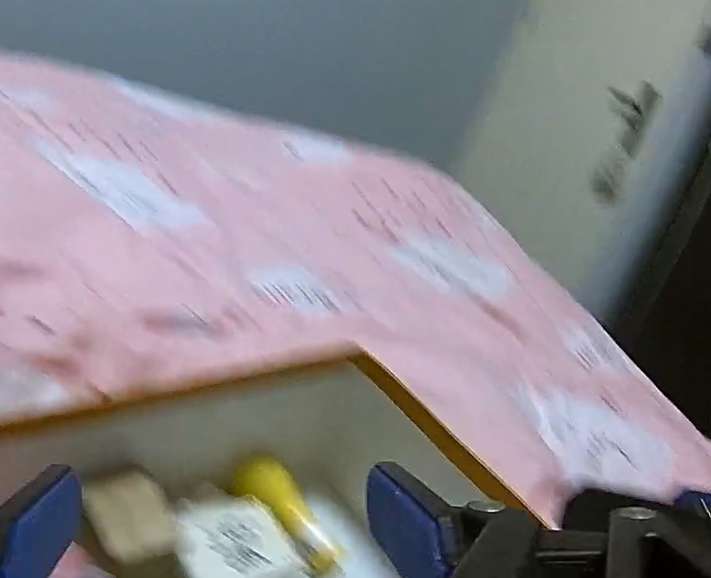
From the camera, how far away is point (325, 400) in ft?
1.47

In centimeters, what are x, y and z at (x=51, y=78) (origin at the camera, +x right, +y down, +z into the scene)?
(-54.8, -39.9, 113.4)

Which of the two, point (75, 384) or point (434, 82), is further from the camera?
point (434, 82)

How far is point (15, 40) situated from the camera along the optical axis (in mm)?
1777

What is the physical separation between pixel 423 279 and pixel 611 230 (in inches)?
56.10

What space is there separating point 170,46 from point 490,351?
1625mm

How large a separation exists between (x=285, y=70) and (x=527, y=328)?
1.59 m

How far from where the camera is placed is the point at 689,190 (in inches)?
80.63

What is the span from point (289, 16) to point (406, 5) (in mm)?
459

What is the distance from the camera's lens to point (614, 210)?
86.26 inches

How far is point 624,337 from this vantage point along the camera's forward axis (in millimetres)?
2196

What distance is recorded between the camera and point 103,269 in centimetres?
61.8

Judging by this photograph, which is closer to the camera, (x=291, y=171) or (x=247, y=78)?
(x=291, y=171)

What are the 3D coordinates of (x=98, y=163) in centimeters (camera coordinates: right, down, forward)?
(-33.0, -16.7, 83.7)

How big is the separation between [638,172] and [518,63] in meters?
0.73

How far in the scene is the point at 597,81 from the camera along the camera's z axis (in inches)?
89.24

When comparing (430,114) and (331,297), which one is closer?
(331,297)

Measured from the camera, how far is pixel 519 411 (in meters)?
0.53

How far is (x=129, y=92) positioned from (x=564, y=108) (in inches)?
66.65

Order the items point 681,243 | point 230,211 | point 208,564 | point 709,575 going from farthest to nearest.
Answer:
point 681,243
point 230,211
point 208,564
point 709,575

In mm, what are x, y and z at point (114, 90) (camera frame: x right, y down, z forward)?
(-453, -390, 1224)

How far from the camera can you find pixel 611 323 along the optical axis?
224.9 centimetres

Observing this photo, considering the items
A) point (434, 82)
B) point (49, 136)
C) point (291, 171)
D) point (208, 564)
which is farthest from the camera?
point (434, 82)
